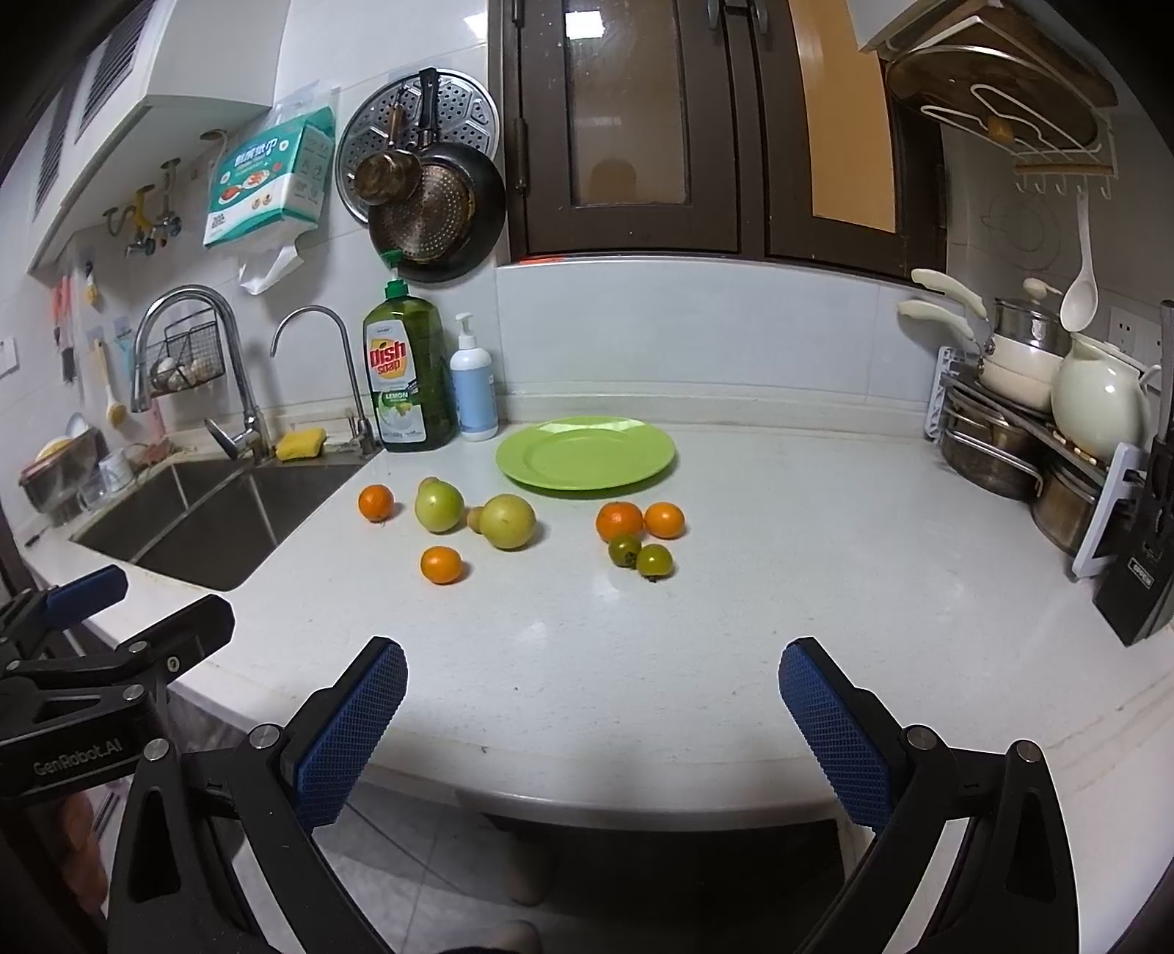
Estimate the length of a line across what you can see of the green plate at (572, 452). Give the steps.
True size ≈ 22.1 cm
Edges: (497, 453), (674, 453)
Size in pixels = 674 − 497 = 177 px
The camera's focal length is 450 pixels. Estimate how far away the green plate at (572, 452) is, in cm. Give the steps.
Depth = focal length × true size / size in pixels = 450 × 22.1 / 177 = 56.2 cm
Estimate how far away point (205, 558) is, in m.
0.431
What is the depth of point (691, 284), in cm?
59.0
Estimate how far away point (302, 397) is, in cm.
74.6
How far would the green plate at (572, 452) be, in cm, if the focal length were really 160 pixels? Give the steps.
Depth = focal length × true size / size in pixels = 160 × 22.1 / 177 = 20.0 cm
